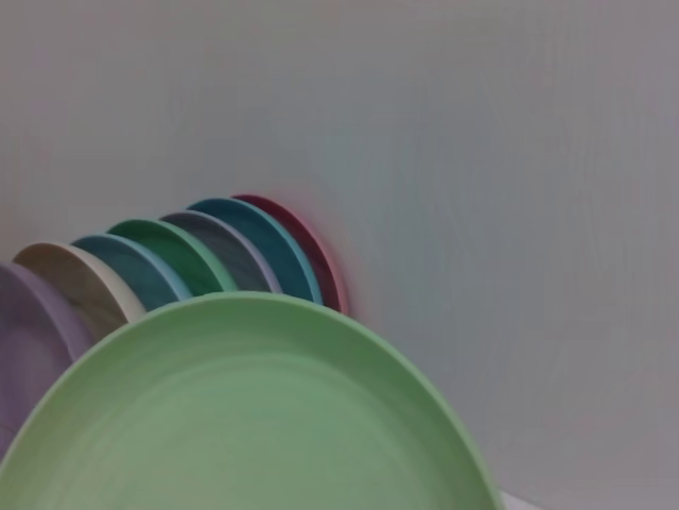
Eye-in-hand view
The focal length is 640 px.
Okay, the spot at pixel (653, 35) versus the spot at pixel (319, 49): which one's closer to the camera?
spot at pixel (653, 35)
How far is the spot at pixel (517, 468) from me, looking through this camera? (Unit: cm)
45.2
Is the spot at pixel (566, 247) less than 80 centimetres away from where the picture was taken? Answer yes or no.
yes
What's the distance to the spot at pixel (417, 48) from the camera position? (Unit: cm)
38.6
